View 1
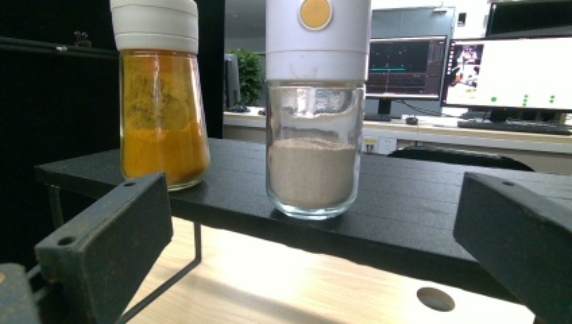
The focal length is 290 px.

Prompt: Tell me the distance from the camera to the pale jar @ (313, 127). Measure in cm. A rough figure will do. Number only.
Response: 17

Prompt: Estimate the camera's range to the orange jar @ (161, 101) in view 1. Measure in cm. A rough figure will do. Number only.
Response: 21

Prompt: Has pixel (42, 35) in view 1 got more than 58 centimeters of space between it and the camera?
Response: yes

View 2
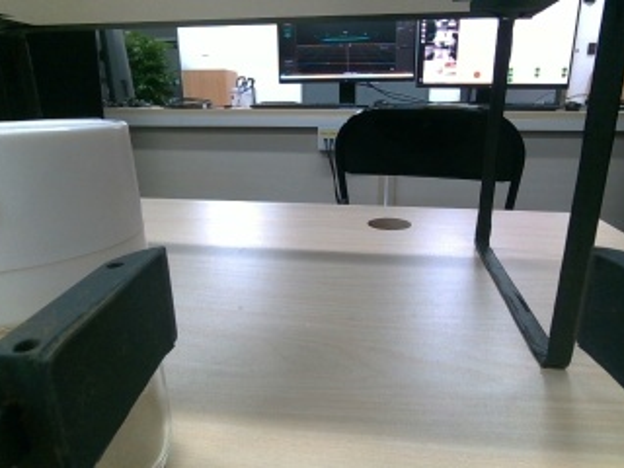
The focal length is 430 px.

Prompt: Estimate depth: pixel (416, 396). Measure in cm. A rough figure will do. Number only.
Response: 22

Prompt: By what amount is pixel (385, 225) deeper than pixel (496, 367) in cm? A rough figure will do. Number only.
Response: 25

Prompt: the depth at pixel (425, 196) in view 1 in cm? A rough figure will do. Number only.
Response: 22

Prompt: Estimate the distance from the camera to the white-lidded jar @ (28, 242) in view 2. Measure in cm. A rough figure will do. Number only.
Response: 12

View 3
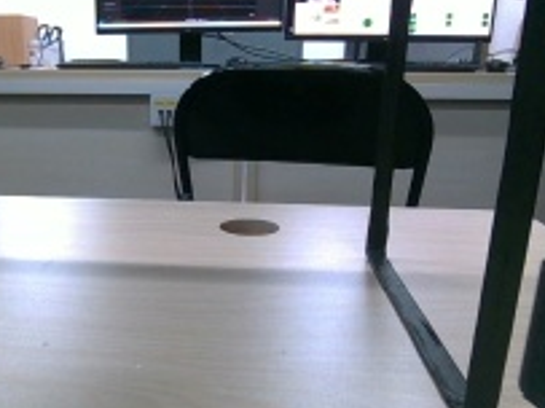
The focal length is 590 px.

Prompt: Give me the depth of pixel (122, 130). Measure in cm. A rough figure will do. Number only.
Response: 159

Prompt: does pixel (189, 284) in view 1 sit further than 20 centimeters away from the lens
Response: yes

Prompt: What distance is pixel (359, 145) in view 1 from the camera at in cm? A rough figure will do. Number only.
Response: 18

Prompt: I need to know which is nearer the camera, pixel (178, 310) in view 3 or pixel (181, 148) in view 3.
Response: pixel (178, 310) in view 3

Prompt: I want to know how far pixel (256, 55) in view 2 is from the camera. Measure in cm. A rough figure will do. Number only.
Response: 369

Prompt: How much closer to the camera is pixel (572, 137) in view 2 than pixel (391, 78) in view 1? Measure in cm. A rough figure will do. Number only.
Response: 30

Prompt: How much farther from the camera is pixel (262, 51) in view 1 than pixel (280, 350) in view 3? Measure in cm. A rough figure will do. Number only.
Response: 363

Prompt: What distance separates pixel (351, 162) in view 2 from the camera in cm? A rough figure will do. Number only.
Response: 101

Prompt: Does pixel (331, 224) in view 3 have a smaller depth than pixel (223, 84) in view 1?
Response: yes

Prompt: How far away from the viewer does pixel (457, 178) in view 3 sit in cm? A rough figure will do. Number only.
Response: 167

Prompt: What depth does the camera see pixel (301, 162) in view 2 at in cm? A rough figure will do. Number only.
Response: 164

